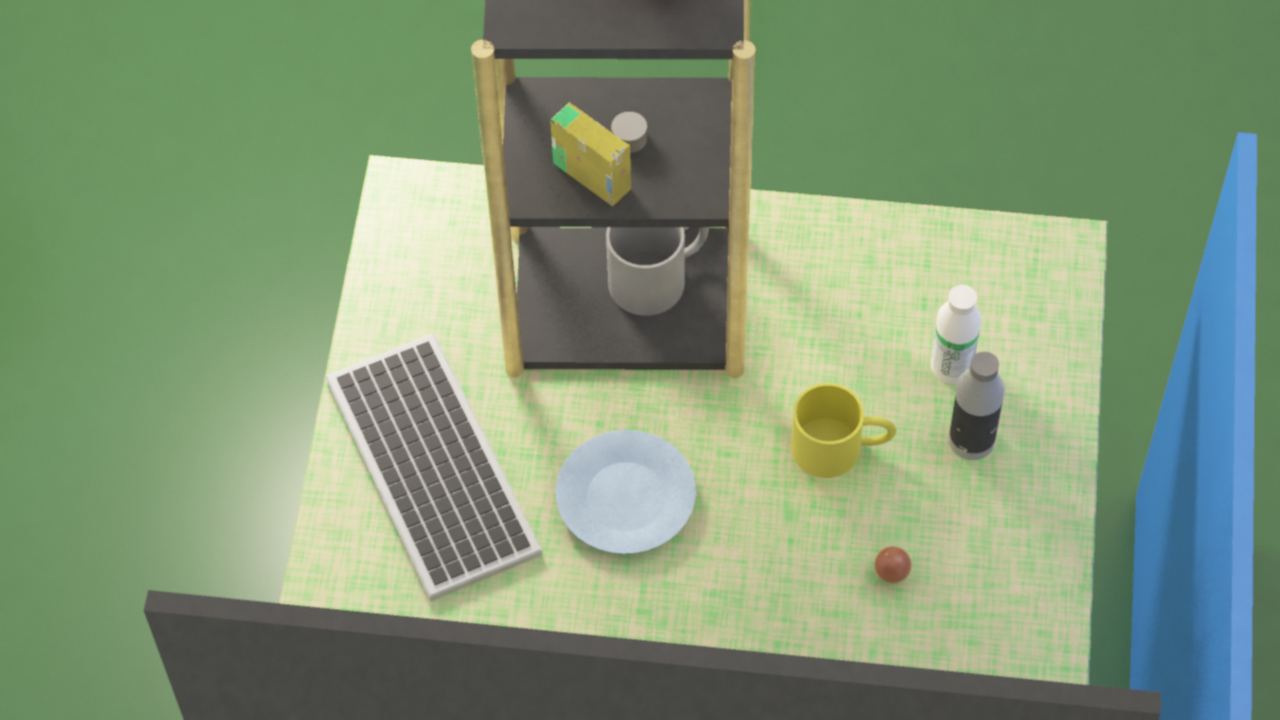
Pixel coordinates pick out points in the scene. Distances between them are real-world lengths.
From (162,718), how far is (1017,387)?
1.23 m

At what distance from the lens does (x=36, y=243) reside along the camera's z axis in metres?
4.08

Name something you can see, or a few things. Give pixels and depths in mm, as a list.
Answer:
- keyboard [433,467]: 3122 mm
- mug [832,430]: 3150 mm

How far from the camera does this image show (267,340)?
3991 millimetres

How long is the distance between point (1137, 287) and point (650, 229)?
105.3cm

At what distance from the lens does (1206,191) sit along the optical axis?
4098mm

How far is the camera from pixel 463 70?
4226 mm

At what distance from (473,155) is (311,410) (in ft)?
1.55

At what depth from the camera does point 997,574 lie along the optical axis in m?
3.06

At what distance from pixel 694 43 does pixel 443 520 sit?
0.66 meters

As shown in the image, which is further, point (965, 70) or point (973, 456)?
point (965, 70)

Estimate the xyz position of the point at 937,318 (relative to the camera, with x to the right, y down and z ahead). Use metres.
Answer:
(0.322, -0.045, 3.112)

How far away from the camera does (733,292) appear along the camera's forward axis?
9.975 feet

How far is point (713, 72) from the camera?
421.8 cm

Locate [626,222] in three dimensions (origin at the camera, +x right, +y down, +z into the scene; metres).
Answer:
(-0.014, -0.141, 2.946)

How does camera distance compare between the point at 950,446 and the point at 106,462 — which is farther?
the point at 106,462

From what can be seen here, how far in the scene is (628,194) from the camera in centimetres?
295.6

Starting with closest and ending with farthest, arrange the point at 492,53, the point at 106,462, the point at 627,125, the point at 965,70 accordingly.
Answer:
the point at 492,53, the point at 627,125, the point at 106,462, the point at 965,70
